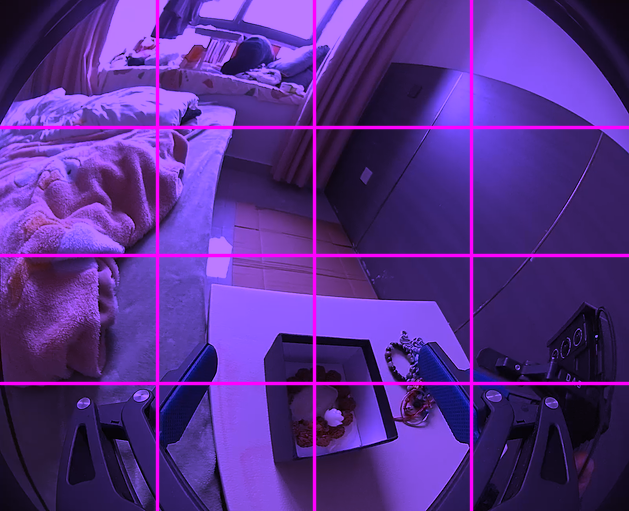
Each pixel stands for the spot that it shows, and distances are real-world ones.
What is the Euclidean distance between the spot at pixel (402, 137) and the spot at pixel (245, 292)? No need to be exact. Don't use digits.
one hundred twenty centimetres

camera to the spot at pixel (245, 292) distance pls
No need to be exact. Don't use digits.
thirty centimetres

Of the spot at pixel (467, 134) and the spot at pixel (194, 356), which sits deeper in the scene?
the spot at pixel (467, 134)

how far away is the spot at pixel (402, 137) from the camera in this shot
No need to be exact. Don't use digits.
one hundred seven centimetres

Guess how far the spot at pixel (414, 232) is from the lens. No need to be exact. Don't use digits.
ninety-eight centimetres

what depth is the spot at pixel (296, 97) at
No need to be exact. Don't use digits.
one hundred twenty-four centimetres

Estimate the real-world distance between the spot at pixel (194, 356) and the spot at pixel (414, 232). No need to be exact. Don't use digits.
one hundred three centimetres

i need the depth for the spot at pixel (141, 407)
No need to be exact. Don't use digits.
five centimetres

